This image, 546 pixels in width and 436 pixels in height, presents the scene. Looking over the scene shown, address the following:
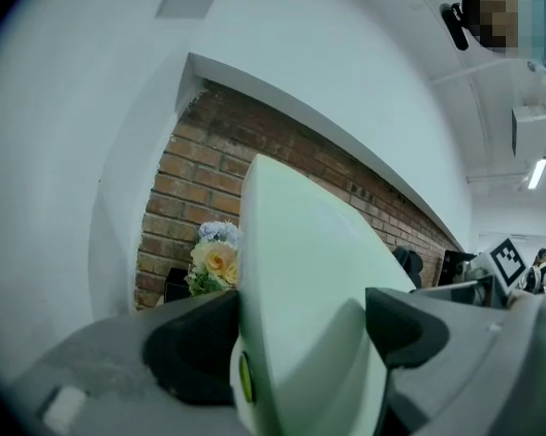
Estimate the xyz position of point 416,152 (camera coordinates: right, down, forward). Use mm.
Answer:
(744, -351, 571)

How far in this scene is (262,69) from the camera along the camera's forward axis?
32.0 cm

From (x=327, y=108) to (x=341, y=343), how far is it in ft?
1.76

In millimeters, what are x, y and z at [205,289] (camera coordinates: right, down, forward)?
(-130, 135, 280)

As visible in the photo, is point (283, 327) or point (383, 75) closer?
point (283, 327)

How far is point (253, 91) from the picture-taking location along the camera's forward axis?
1.272 feet

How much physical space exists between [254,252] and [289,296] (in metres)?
0.03

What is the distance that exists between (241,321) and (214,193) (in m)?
0.43

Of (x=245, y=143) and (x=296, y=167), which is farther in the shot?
(x=296, y=167)

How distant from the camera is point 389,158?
0.51 meters

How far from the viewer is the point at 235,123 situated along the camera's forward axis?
0.46 m

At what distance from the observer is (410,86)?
533 millimetres

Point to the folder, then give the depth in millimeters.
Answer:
(304, 283), 88 millimeters

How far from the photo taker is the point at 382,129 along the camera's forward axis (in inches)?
18.65

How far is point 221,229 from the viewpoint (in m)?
0.39

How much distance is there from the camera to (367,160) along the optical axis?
548 mm

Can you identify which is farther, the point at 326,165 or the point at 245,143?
the point at 326,165

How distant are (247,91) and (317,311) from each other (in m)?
0.55
